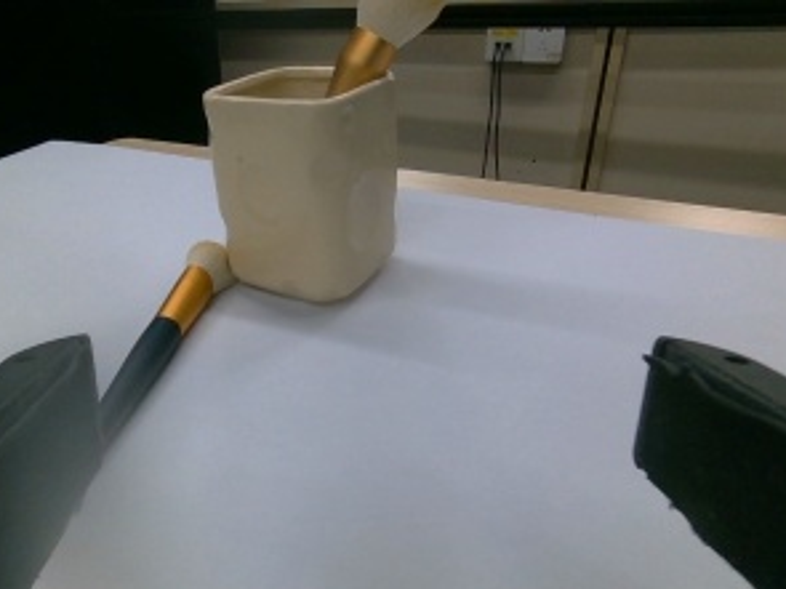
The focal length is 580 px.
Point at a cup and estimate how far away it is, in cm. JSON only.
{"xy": [305, 145], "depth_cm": 26.4}
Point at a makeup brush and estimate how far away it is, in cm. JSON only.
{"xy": [371, 51], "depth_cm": 28.3}
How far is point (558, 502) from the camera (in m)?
0.20
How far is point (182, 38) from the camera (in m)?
1.31
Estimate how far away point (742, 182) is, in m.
1.27
